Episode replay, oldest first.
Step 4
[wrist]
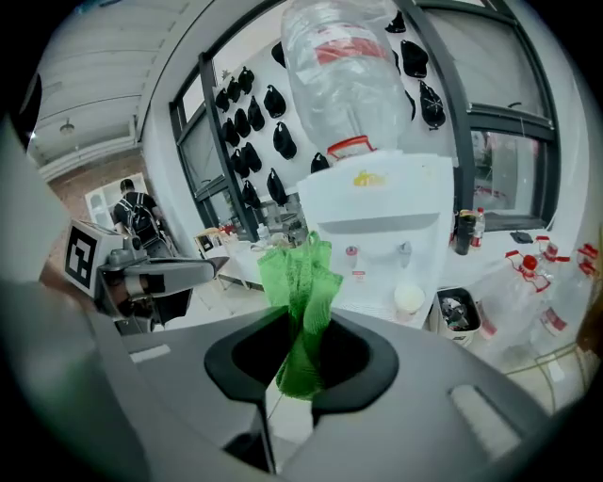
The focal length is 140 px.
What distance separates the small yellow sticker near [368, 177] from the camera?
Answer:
~0.219 meters
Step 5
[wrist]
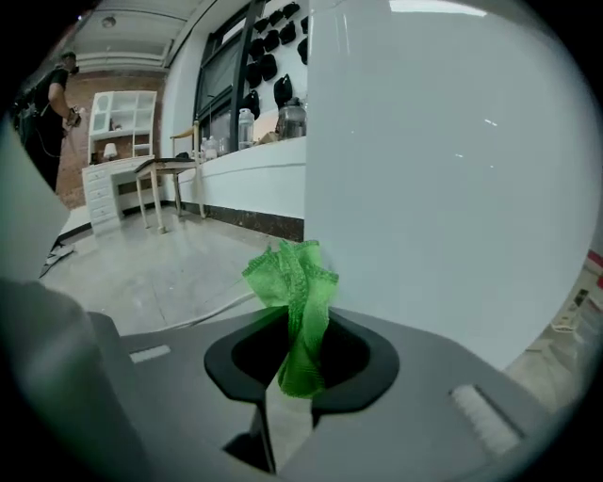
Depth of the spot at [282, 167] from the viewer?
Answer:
~0.484 meters
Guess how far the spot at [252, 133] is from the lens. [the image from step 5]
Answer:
~0.621 meters
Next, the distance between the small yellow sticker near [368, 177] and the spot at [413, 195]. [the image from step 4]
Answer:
~0.082 meters
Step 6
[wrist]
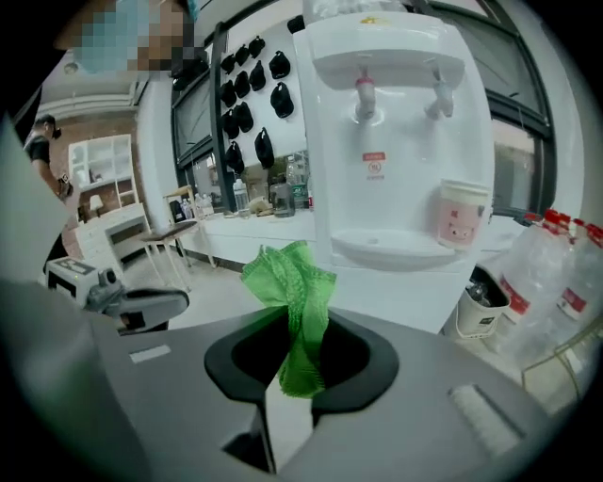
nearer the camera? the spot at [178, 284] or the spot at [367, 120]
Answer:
the spot at [367, 120]
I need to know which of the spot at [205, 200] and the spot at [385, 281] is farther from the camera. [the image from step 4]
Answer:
the spot at [205, 200]
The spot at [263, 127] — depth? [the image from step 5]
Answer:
~0.848 meters
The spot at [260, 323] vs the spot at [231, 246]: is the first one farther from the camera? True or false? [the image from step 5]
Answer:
false
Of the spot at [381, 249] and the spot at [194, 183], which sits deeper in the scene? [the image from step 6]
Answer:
the spot at [194, 183]
